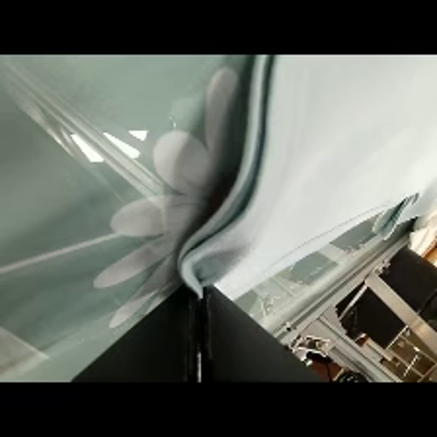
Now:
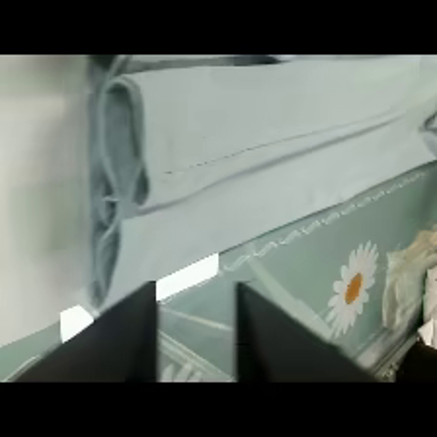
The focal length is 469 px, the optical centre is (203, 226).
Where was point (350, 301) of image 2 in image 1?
out of view
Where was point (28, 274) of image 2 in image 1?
out of view
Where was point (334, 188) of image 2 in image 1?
out of view
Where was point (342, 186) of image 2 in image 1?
out of view
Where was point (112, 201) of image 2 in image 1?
out of view
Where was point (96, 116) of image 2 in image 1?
out of view
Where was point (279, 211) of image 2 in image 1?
out of view
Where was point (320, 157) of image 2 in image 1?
out of view
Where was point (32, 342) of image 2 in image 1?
out of view
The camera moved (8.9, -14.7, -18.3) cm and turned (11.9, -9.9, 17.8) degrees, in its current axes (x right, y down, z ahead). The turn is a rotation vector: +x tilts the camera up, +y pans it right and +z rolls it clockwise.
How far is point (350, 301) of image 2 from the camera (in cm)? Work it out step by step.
In image 1: out of view, so can't triangulate
Estimated depth ≈ 55.9 cm
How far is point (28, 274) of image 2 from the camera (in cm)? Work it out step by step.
In image 1: out of view, so can't triangulate
Estimated depth ≈ 23.5 cm
